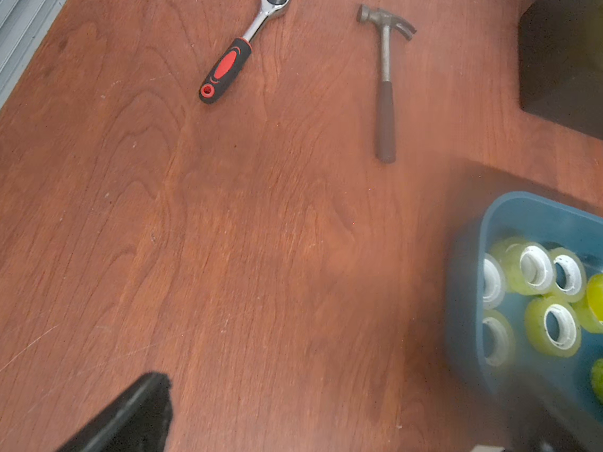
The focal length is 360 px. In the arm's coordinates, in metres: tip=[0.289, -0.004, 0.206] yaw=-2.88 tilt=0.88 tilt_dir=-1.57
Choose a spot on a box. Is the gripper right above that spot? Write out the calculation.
Box: pixel (571, 215)
Going straight down, the gripper lands at: (264, 344)
Gap right in the image ≈ 0.260 m
Gap up in the image ≈ 0.099 m
Image right, in the arm's axes = (cos(yaw), sin(yaw)) = (cos(-2.88), sin(-2.88)) = (-0.966, -0.259)
Image up, in the arm's axes = (-sin(yaw), cos(yaw)) = (0.259, -0.966)
Move = gap right × image right + gap up × image up = 0.260 × (-0.966, -0.259) + 0.099 × (0.259, -0.966) = (-0.226, -0.163) m
Target = tip + move = (0.289, -0.004) + (-0.226, -0.163) = (0.063, -0.167) m
Distance to move = √((-0.226)² + (-0.163)²) = 0.279 m
Lined up (within 0.02 m)? 0.279 ≥ 0.02, so no
